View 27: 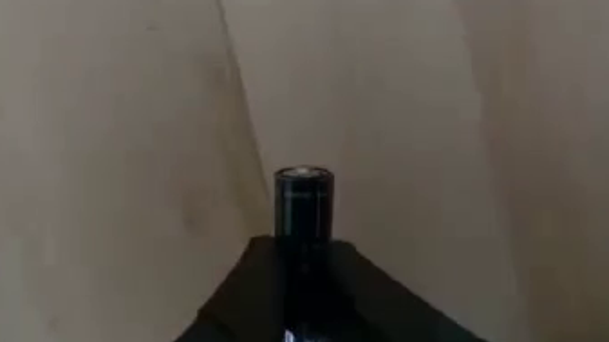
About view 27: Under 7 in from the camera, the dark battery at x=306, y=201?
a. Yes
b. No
a
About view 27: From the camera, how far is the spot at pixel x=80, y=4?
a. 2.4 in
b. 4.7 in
b
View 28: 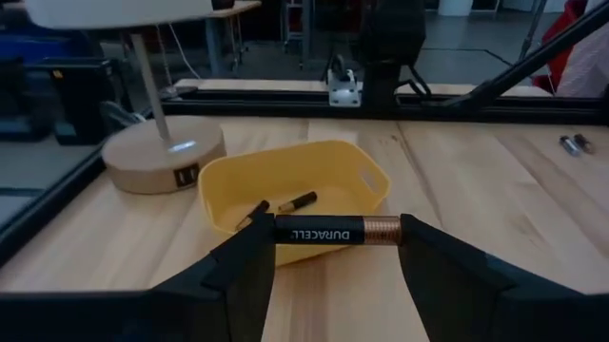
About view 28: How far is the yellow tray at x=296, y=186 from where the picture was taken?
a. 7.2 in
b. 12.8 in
b
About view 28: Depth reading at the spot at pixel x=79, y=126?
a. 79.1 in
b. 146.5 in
a
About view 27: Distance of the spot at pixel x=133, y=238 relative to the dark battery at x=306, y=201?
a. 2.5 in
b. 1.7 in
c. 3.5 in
b
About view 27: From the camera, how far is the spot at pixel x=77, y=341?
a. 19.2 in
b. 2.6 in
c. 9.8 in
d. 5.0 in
d
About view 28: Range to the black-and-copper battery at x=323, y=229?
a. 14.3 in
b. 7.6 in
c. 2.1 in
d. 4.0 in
d
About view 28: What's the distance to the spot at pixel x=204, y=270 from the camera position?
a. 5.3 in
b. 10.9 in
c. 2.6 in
c
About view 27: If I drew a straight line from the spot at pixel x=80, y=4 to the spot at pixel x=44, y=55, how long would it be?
0.5 in.
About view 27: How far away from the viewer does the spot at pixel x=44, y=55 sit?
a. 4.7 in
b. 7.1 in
a
